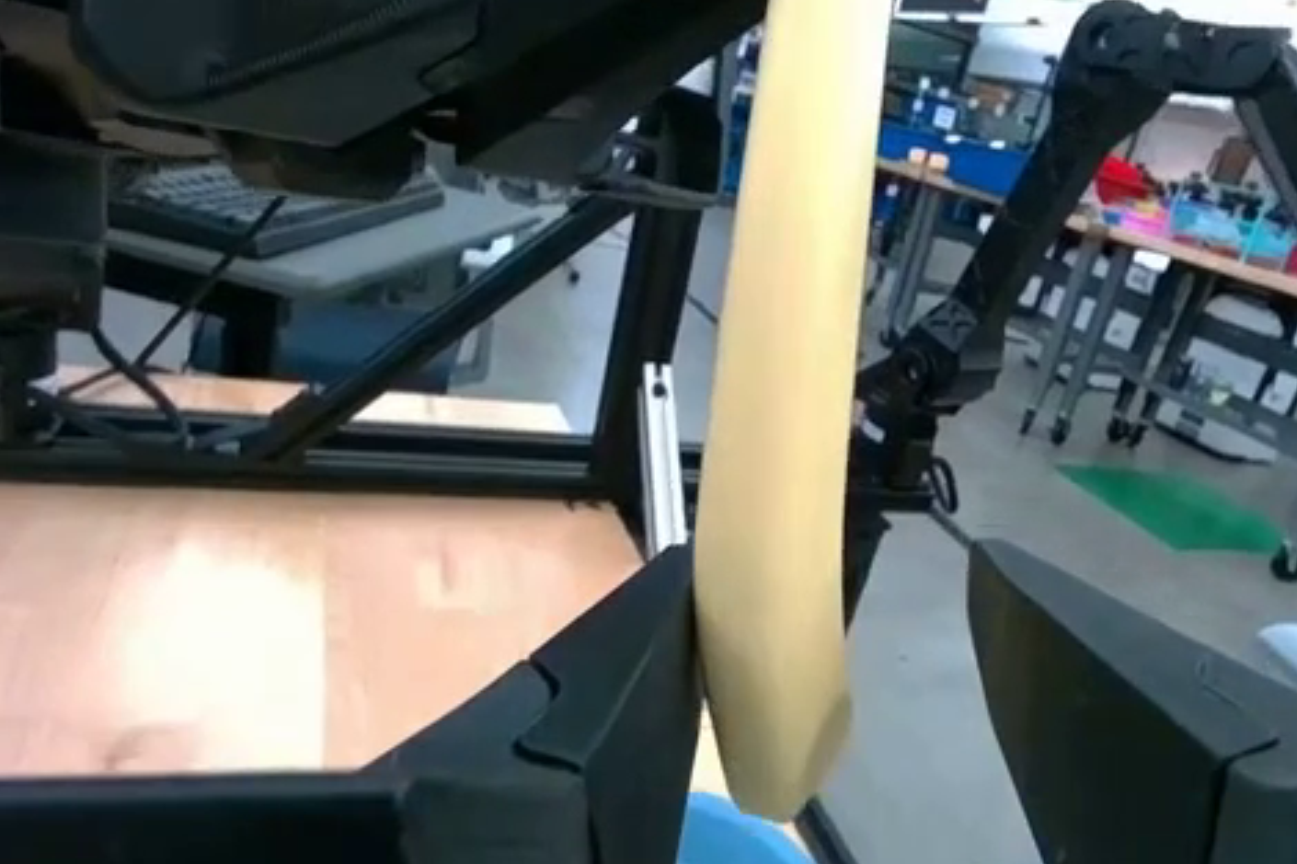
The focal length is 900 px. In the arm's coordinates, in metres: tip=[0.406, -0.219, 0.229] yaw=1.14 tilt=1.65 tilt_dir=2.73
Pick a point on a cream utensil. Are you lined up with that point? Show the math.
Cream utensil: pixel (782, 407)
Going straight down, the gripper lands: below the image
Error right in the image ≈ -0.013 m
Error up in the image ≈ -0.016 m, ignoring height (the point only appears above the landing spot because of the viewpoint)
Image right, in the arm's axes = (cos(yaw), sin(yaw)) = (cos(1.14), sin(1.14)) = (0.418, 0.909)
Image up, in the arm's axes = (-sin(yaw), cos(yaw)) = (-0.909, 0.418)
Move = error right × image right + error up × image up = -0.013 × (0.418, 0.909) + (-0.016) × (-0.909, 0.418) = (0.009, -0.019) m
Goal = tip + move = (0.406, -0.219) + (0.009, -0.019) = (0.415, -0.238) m
Length of the move = √(0.009² + (-0.019)²) = 0.021 m
Lined up (within 0.02 m)? 0.021 ≥ 0.02, so no
